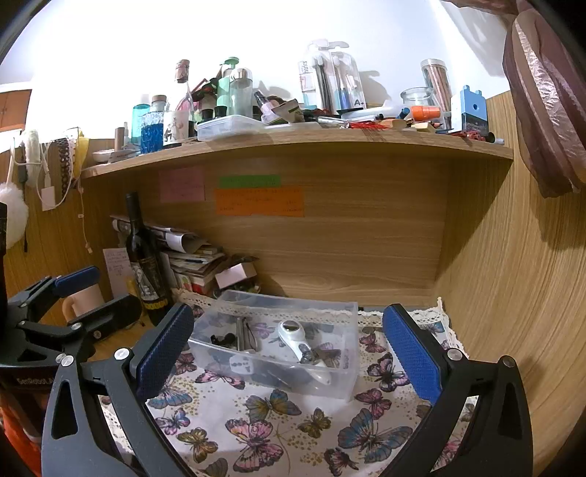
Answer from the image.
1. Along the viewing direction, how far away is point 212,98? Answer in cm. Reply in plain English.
From the viewpoint of this photo, point 212,98 is 38.6 centimetres away.
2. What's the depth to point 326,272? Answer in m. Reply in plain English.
Looking through the camera, point 326,272 is about 0.507 metres away.
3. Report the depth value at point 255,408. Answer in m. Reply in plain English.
Point 255,408 sits 0.253 metres from the camera.
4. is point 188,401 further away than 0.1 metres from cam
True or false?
true
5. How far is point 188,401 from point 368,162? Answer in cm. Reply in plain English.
A straight line from point 188,401 to point 368,162 would be 52.5 centimetres long.
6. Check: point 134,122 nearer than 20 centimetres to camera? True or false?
false
